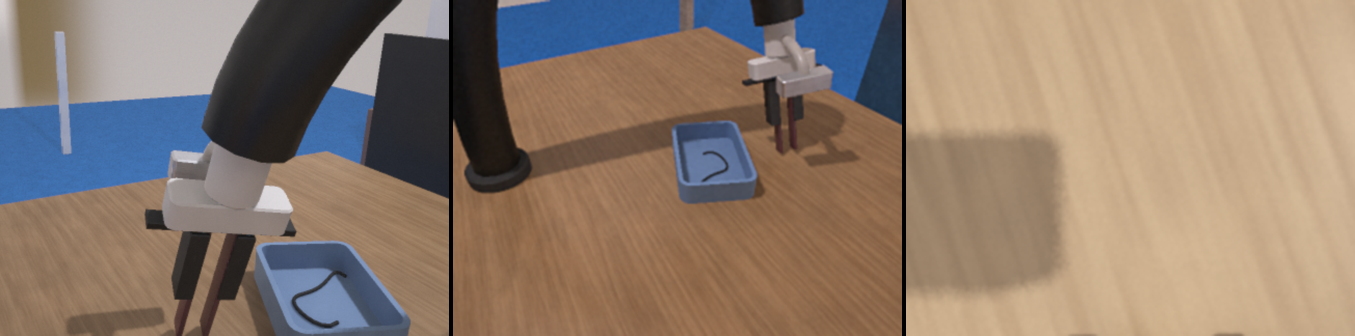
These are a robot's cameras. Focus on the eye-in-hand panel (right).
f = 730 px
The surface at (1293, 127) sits 0.121 m from the camera.
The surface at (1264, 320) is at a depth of 0.121 m.
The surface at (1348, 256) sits 0.119 m from the camera.
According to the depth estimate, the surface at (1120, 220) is 0.126 m from the camera.
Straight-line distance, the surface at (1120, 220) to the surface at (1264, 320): 0.029 m.
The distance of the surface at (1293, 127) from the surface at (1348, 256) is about 0.023 m.
